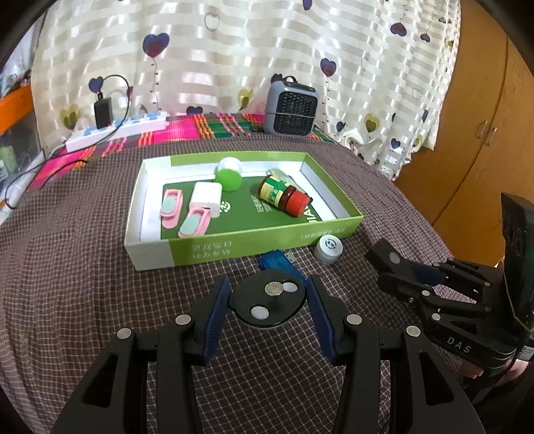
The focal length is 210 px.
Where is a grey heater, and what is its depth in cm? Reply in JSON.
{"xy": [292, 103], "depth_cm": 36.5}
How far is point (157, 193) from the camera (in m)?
0.226
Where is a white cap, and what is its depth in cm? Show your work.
Position in the image: (329, 247)
Opposite edges: (317, 243), (339, 256)
Size in the image = √((339 − 317)² + (256 − 243)²) = 26 px
Physical size ≈ 2.6 cm
Depth = focal length × physical size / size in the image = 210 × 2.6 / 26 = 21.0 cm
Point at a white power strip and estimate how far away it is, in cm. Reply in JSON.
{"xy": [154, 121], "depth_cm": 35.0}
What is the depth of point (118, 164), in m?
0.252
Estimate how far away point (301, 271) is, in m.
0.192
